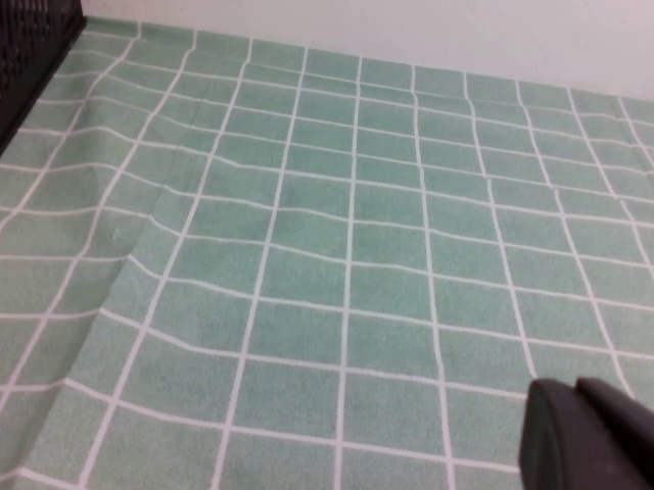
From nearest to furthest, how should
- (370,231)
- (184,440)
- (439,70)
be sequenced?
(184,440) < (370,231) < (439,70)

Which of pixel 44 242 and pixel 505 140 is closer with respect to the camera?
pixel 44 242

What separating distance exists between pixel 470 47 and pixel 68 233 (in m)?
0.392

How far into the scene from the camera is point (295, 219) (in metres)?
0.385

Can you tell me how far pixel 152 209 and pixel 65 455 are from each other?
6.33 inches

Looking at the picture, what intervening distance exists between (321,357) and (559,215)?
22.3cm

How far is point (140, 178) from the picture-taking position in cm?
38.9

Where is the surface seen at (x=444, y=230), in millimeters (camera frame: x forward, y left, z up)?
(401, -81, 14)

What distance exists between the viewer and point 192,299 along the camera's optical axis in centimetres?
32.1

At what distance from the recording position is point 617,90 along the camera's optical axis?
1.937 feet

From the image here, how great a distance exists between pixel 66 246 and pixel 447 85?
0.364m

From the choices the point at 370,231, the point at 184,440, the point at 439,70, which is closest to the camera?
the point at 184,440

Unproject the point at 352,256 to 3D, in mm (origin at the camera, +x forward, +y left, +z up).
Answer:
(367, -20, -3)

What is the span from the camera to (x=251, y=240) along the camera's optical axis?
1.191ft

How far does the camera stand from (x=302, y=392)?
0.290m

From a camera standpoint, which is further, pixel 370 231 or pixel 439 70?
pixel 439 70

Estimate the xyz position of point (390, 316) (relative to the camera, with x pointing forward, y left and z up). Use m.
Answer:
(0.336, -0.039, -0.036)

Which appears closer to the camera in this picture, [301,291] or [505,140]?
[301,291]

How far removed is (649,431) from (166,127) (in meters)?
0.397

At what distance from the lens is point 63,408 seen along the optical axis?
0.263 meters

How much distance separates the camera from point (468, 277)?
0.371 metres

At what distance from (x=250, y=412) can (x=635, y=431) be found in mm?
206

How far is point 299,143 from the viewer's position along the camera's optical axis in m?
0.450
